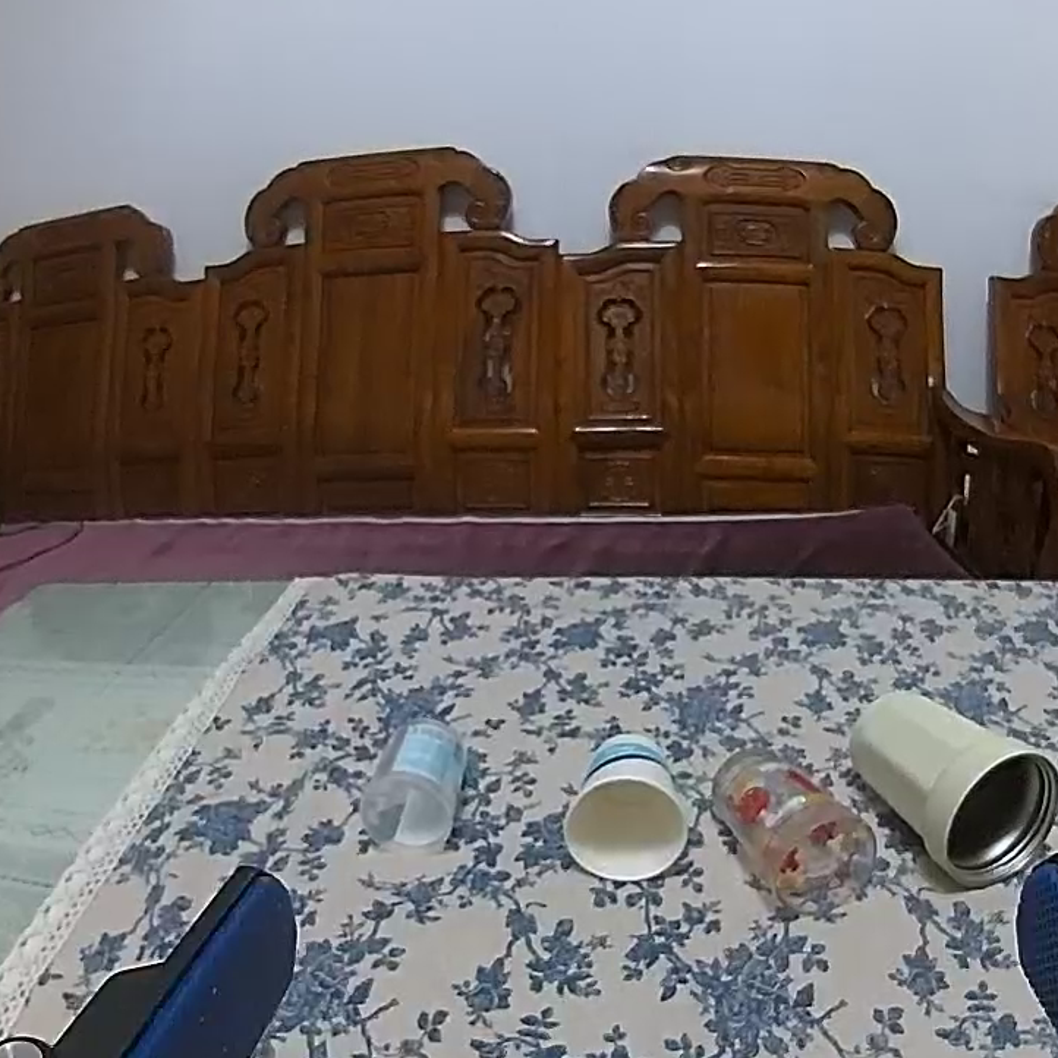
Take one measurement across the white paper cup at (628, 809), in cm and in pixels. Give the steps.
True size ~ 6.9 cm
Edges: (580, 788), (688, 836)
Apparent size = sqrt((688 - 580)**2 + (836 - 788)**2) = 118 px
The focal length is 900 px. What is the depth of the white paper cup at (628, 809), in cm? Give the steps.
Depth = focal length * true size / apparent size = 900 * 6.9 / 118 = 52.6 cm
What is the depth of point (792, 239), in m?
1.52
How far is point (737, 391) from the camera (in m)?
1.57
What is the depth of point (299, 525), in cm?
150.1
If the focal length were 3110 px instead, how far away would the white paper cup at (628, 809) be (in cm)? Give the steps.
Depth = focal length * true size / apparent size = 3110 * 6.9 / 118 = 181.9 cm
